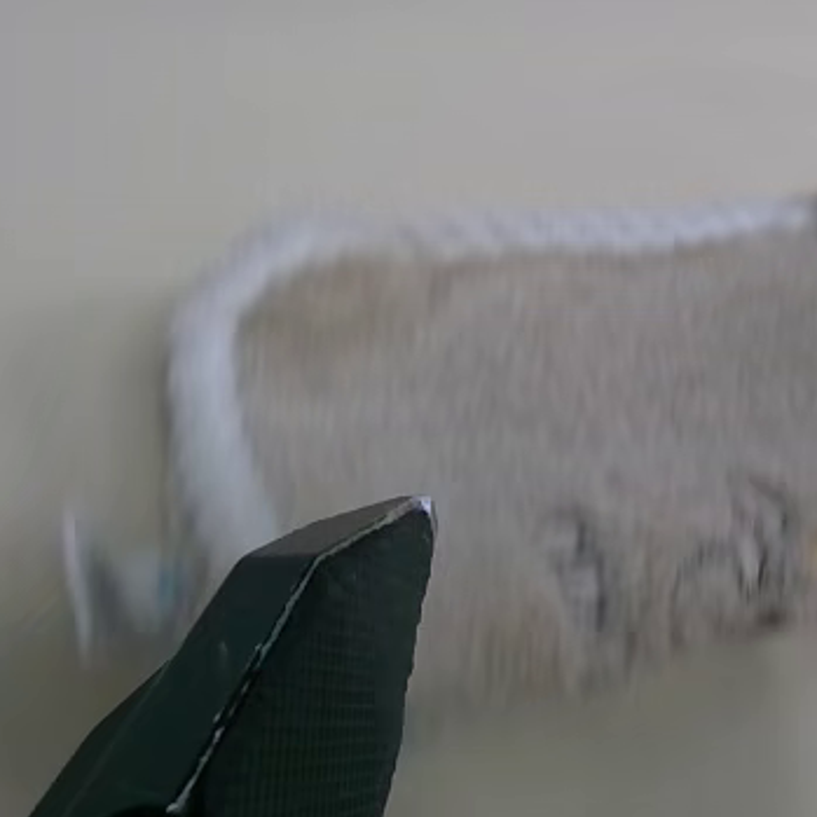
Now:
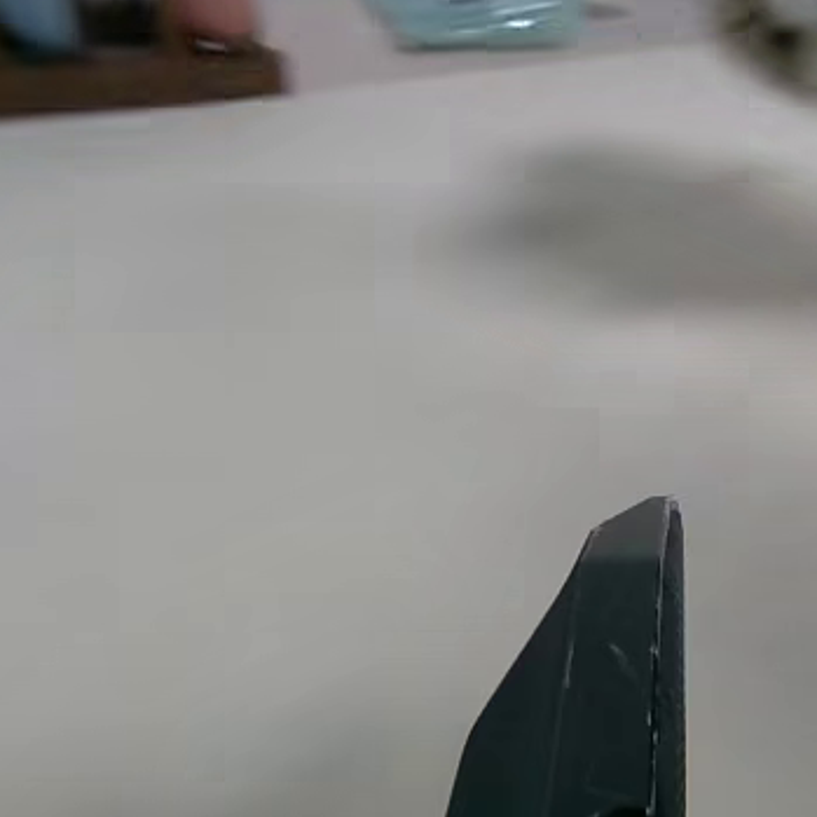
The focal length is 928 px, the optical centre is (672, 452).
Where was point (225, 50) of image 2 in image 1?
out of view
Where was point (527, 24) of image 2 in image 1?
out of view
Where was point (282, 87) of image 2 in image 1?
out of view
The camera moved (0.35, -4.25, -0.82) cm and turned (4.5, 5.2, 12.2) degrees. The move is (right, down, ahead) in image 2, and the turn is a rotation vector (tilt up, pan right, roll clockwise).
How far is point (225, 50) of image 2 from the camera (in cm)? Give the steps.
Match in image 1: out of view, so can't triangulate
Depth ~ 45.0 cm
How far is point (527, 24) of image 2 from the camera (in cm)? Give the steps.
Match in image 1: out of view, so can't triangulate
Depth ~ 58.1 cm
